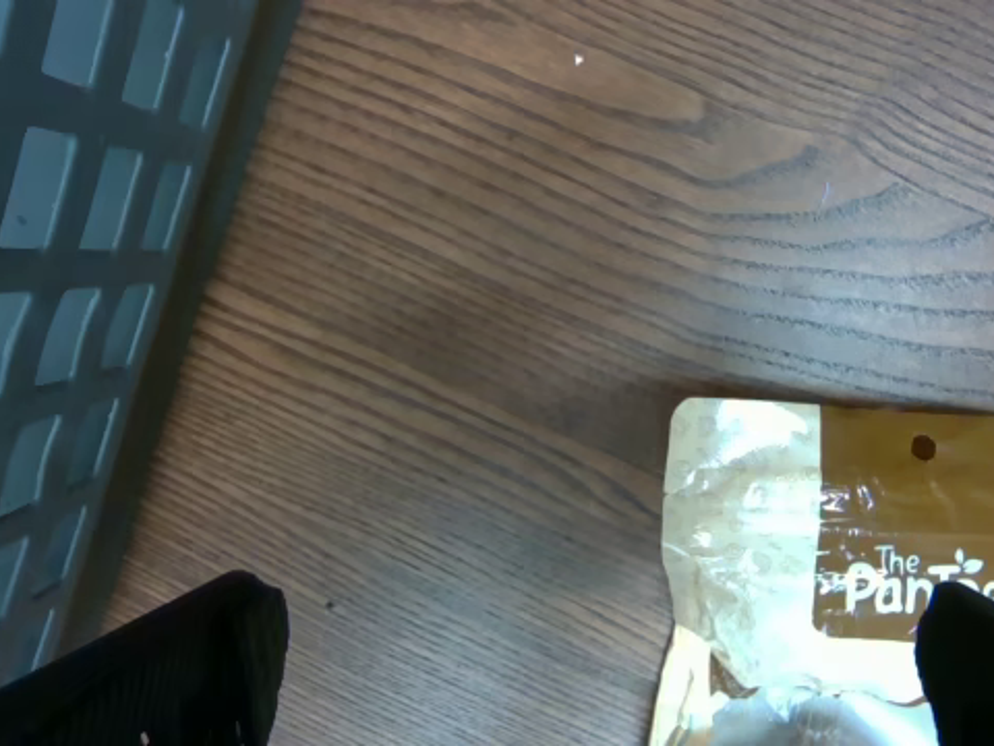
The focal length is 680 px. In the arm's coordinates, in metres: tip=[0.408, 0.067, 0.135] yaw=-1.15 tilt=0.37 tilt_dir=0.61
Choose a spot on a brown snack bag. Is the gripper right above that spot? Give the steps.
Brown snack bag: pixel (841, 506)
Where the gripper would land: (618, 433)
Error right in the picture ~ 0.064 m
Error up in the picture ~ -0.011 m
Picture right, in the arm's axes = (cos(yaw), sin(yaw)) = (cos(-1.15), sin(-1.15)) = (0.408, -0.913)
Picture up, in the arm's axes = (-sin(yaw), cos(yaw)) = (0.913, 0.408)
Move = error right * picture right + error up * picture up = 0.064 * (0.408, -0.913) + (-0.011) * (0.913, 0.408) = (0.016, -0.063) m
Goal = tip + move = (0.408, 0.067) + (0.016, -0.063) = (0.424, 0.004) m
Distance to move = sqrt(0.016**2 + (-0.063)**2) = 0.065 m
Lined up (within 0.02 m)? 0.065 >= 0.02, so no
